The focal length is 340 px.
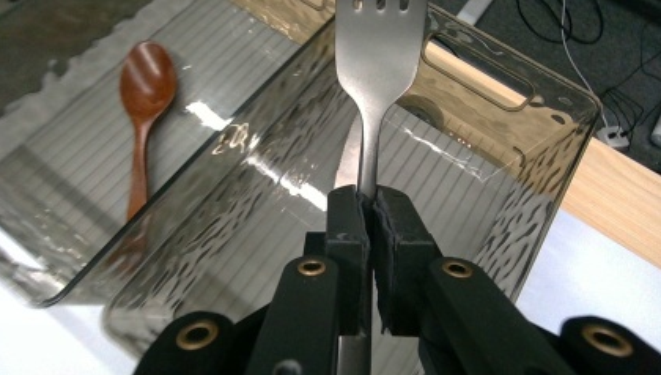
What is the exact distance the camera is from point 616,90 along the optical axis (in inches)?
45.84

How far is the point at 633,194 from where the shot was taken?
27.5 cm

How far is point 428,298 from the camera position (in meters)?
0.068

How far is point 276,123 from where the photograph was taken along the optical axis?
0.207 m

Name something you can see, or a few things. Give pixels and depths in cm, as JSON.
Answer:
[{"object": "fork", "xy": [380, 70], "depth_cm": 10.5}]

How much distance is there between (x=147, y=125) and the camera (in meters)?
0.251

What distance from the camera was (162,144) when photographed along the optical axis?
10.13 inches

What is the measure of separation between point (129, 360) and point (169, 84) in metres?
0.192

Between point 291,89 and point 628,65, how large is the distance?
59.62 inches

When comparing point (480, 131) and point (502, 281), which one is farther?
point (480, 131)

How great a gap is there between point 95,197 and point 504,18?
143.8 cm

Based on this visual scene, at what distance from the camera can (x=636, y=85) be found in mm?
1174

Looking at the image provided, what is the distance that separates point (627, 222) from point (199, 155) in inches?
12.40

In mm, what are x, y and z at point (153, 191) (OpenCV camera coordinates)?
(-126, 3, 243)

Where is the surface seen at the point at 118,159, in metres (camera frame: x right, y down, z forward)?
(-0.157, -0.020, 0.252)

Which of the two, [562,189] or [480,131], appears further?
[480,131]

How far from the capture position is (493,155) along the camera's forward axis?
274 millimetres

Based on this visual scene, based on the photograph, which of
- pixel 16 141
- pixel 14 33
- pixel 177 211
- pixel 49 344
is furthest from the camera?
pixel 16 141
